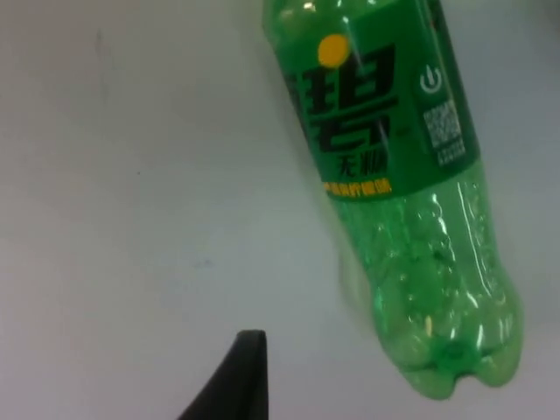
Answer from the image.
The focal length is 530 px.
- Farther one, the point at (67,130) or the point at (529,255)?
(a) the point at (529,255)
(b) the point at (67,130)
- (a)
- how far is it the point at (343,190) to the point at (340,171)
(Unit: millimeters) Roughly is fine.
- 8 mm
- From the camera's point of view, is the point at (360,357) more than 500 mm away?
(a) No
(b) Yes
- (a)
